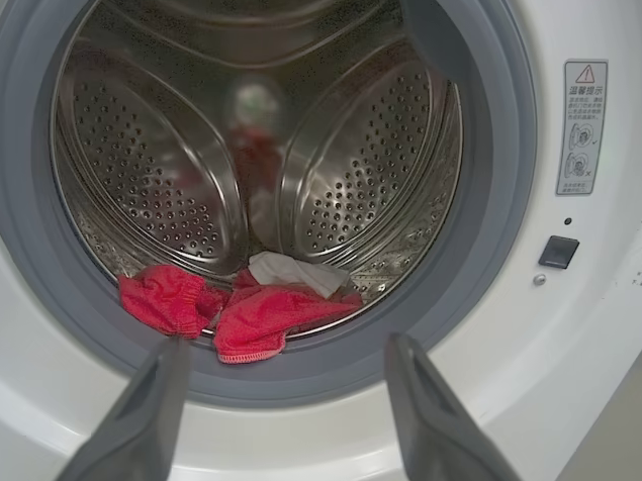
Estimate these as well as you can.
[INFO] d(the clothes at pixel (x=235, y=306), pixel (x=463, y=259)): 19.4 cm
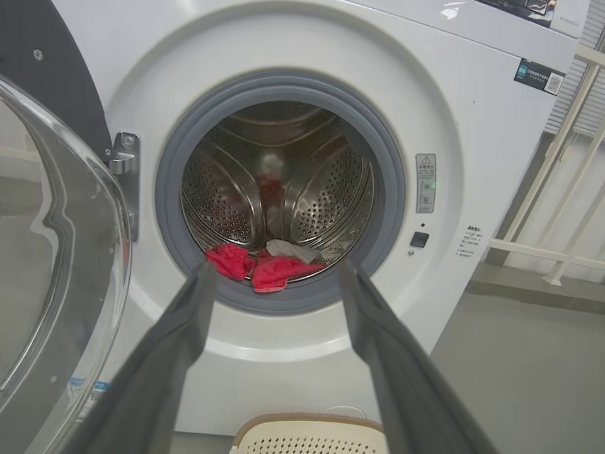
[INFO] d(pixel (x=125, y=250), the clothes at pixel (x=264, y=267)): 29.2 cm
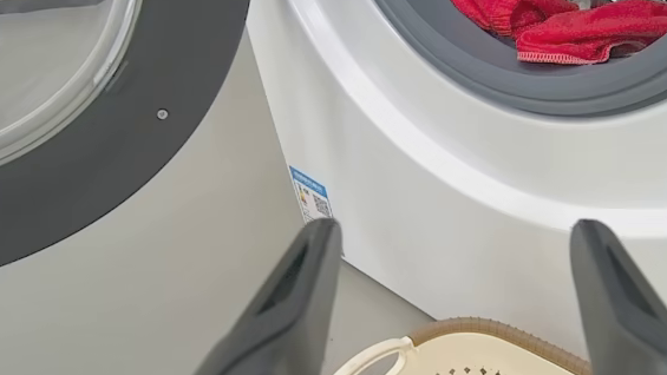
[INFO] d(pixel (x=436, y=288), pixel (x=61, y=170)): 32.1 cm
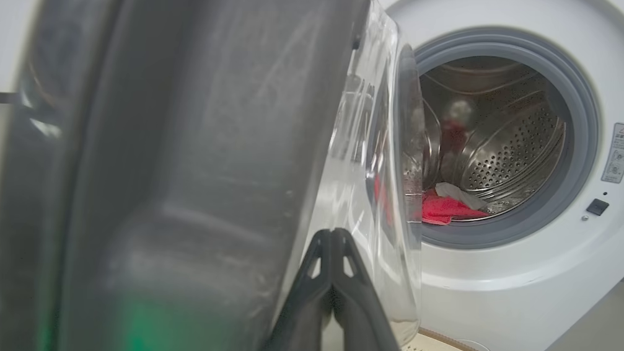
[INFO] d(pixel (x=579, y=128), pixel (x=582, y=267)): 21.6 cm
